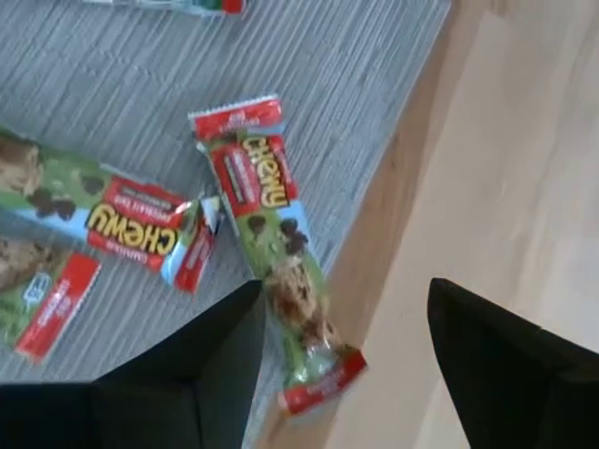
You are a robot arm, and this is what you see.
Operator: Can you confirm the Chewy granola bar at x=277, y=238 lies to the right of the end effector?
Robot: No
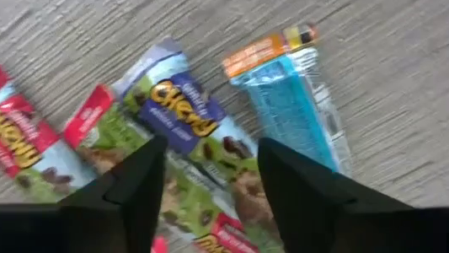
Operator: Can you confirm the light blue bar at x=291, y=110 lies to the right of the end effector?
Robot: Yes
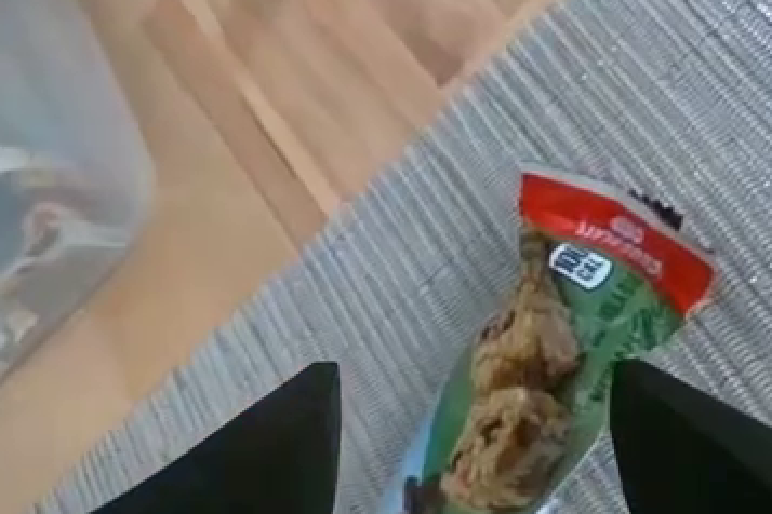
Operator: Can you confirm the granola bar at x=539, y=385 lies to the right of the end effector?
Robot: Yes
